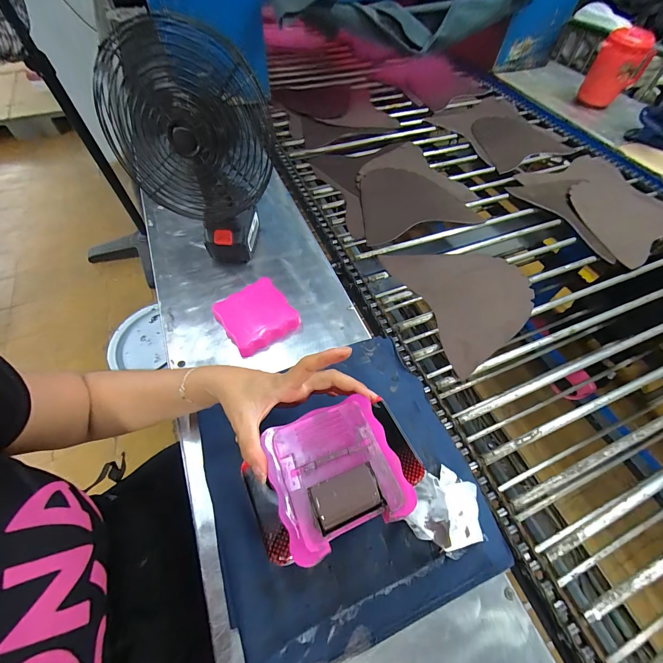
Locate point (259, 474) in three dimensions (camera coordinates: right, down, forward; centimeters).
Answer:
(-6.1, 12.0, 25.9)

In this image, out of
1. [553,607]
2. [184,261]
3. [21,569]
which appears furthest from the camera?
[184,261]

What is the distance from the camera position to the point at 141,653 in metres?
0.302

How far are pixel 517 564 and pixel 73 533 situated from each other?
44.3 cm

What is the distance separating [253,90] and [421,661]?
64.3 centimetres

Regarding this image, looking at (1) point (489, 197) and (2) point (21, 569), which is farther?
(1) point (489, 197)

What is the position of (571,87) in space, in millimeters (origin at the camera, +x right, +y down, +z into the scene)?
(785, -800, 1012)

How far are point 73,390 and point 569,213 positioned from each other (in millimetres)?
946

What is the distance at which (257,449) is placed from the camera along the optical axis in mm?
265

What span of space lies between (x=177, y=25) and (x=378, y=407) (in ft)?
2.627

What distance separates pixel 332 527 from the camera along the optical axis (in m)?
0.246

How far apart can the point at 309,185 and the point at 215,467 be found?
0.616 meters

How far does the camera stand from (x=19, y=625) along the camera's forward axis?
0.178 metres

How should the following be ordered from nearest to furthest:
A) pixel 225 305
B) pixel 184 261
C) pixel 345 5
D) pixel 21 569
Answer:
pixel 21 569, pixel 225 305, pixel 184 261, pixel 345 5

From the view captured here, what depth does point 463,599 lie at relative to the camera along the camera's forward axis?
0.319 metres

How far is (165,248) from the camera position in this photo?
1.827 feet

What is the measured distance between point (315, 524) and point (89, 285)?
5.867 ft

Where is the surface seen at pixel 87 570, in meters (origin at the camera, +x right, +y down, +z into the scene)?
(-0.178, 0.174, 0.226)

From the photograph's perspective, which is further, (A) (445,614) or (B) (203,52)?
(B) (203,52)

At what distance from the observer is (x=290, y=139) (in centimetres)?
83.5

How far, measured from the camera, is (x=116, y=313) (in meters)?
1.515

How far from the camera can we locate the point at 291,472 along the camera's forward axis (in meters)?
0.257
